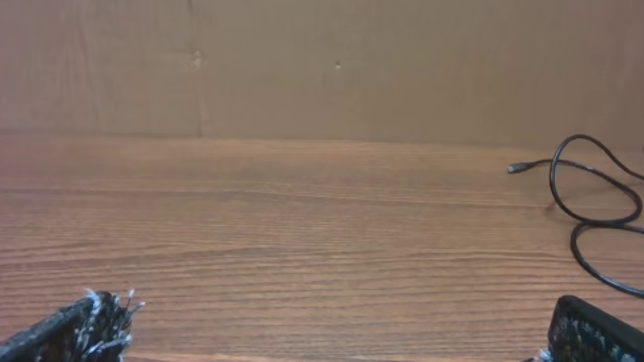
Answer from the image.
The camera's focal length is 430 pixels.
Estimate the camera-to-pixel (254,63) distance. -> Its depth is about 23.4 in.
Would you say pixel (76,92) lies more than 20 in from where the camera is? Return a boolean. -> true
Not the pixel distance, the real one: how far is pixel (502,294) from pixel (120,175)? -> 17.5 in or so.
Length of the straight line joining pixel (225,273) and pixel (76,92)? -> About 16.2 in, straight-line.
